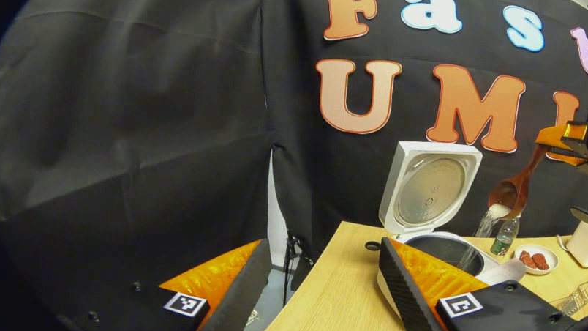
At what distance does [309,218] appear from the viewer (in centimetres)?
118.7

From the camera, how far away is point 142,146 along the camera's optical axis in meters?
0.49

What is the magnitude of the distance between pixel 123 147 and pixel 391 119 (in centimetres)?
83.5

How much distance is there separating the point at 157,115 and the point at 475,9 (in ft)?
3.74

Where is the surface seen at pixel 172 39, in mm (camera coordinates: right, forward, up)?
(-354, 501, 382)

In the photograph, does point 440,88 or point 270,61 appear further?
point 270,61

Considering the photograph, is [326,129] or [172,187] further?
[326,129]

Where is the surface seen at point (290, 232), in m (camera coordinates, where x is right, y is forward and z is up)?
(-0.024, 1.224, -0.413)

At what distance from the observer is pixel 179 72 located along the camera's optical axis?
55.4cm

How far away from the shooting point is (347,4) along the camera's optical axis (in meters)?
0.71

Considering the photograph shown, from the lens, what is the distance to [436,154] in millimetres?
413

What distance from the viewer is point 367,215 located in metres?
0.96

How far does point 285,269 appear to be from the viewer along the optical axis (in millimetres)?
1318

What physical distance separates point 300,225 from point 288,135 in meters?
0.54

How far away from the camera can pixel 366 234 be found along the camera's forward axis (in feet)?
2.68

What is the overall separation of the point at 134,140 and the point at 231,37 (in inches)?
22.18

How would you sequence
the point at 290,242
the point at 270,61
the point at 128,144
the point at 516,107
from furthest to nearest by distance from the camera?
the point at 290,242 → the point at 270,61 → the point at 516,107 → the point at 128,144

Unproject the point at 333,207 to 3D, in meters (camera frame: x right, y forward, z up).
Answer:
(0.184, 1.077, -0.228)

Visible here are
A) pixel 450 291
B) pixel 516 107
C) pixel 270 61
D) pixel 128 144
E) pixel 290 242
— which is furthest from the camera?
pixel 290 242

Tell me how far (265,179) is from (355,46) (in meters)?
0.75

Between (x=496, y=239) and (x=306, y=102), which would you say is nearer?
(x=496, y=239)

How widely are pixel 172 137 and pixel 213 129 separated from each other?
0.567 ft

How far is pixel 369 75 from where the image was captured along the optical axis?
770mm
